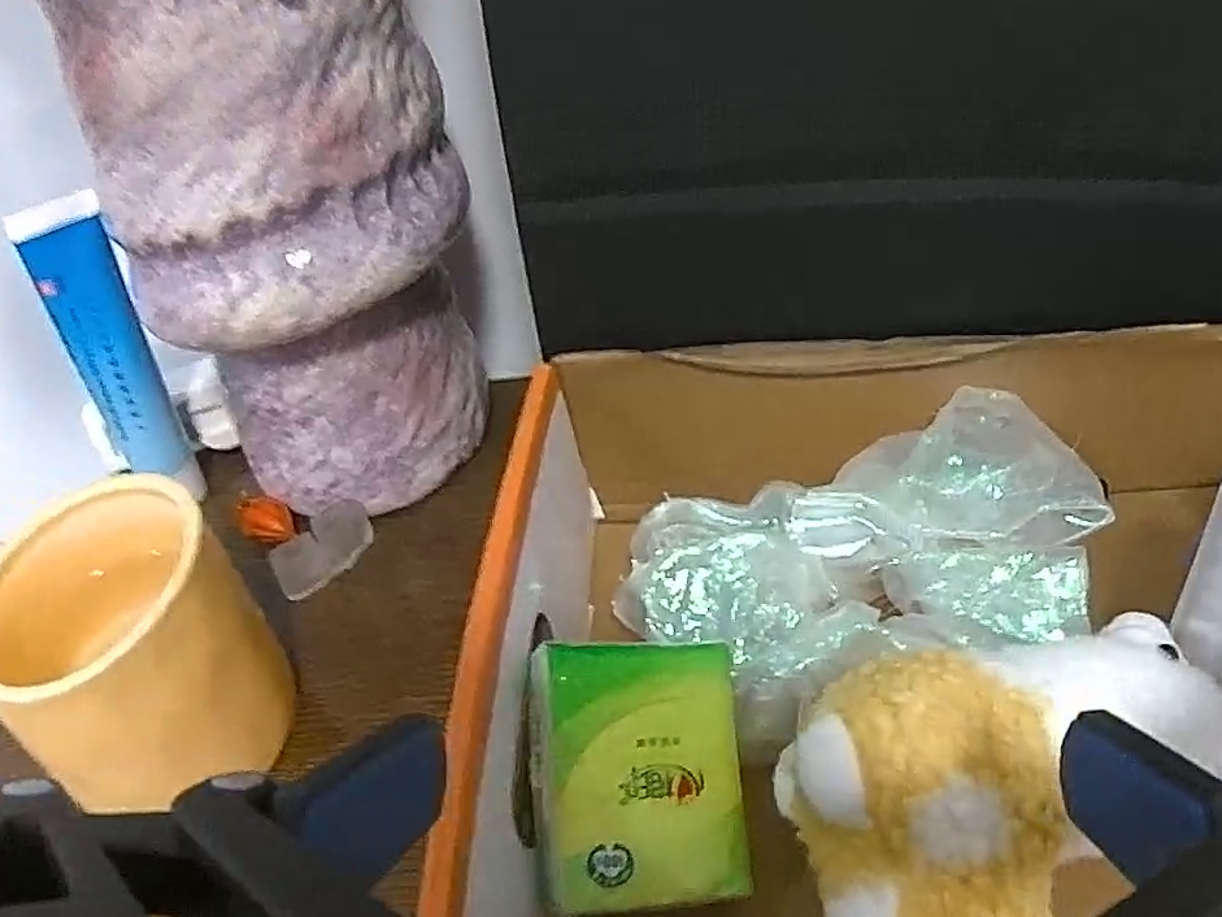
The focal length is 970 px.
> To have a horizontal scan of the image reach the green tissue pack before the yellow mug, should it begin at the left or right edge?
right
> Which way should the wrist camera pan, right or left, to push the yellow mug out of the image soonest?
right
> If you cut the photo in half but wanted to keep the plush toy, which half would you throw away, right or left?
left
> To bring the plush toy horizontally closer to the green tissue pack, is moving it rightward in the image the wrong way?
yes
